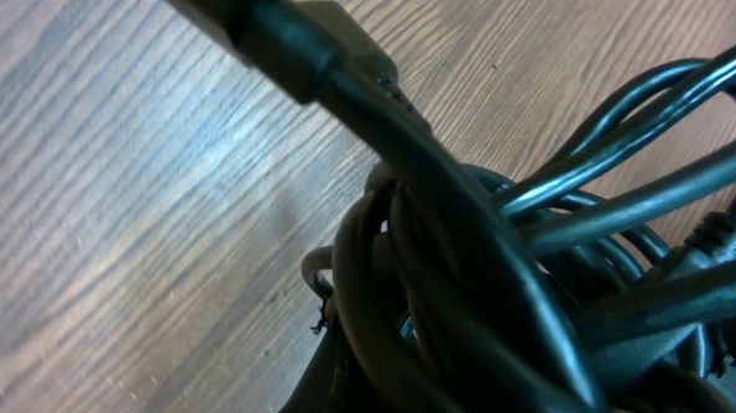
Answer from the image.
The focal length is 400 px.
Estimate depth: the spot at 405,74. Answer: 0.277 metres.
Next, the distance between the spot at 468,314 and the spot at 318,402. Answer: 0.027 metres.
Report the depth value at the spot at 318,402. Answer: 0.061 metres.
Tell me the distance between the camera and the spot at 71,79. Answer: 0.223 metres.
